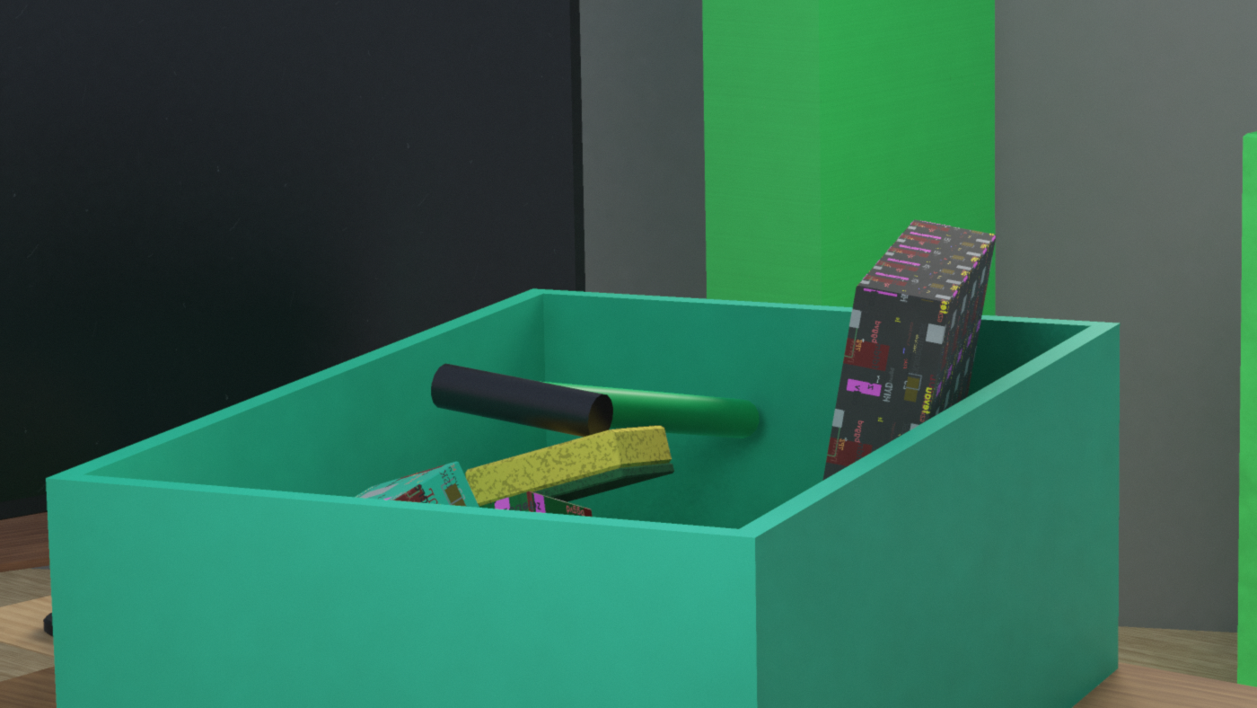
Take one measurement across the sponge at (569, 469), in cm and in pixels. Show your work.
True size ≈ 3.3 cm
Edge pixels: (562, 443), (577, 499)
Size in pixels = √((577 - 562)² + (499 - 443)²) = 58 px
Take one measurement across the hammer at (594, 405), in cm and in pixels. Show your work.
True size ≈ 2.8 cm
Edge pixels: (591, 434), (597, 386)
Size in pixels = √((597 - 591)² + (434 - 386)²) = 48 px
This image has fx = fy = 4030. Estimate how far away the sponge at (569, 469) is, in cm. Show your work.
Distance = focal length × true size / size in pixels = 4030 × 3.3 / 58 = 229.3 cm
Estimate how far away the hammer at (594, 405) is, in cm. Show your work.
Distance = focal length × true size / size in pixels = 4030 × 2.8 / 48 = 235.1 cm
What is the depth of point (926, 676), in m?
2.192
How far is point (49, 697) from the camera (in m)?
2.507
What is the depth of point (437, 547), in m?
2.021
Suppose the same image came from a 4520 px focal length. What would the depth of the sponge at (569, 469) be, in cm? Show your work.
Distance = focal length × true size / size in pixels = 4520 × 3.3 / 58 = 257.2 cm
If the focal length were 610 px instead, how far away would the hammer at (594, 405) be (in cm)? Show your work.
Distance = focal length × true size / size in pixels = 610 × 2.8 / 48 = 35.6 cm
